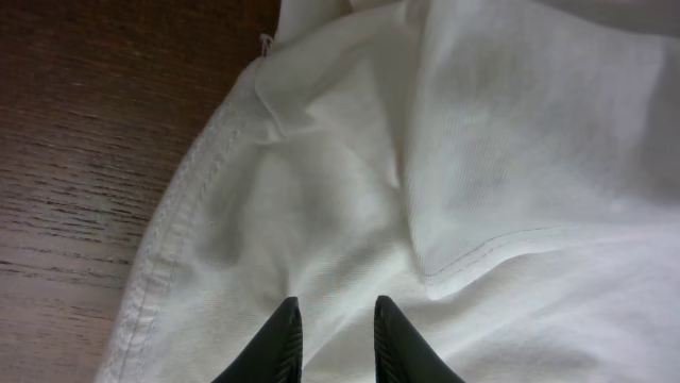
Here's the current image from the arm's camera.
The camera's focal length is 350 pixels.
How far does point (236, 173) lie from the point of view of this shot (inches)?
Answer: Roughly 4.3in.
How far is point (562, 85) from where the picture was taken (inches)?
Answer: Around 4.0in.
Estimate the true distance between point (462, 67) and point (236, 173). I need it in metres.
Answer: About 0.076m, straight-line.
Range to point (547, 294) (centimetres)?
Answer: Estimated at 13.1cm.
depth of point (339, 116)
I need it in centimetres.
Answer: Maybe 10.4cm.
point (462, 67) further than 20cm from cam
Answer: no
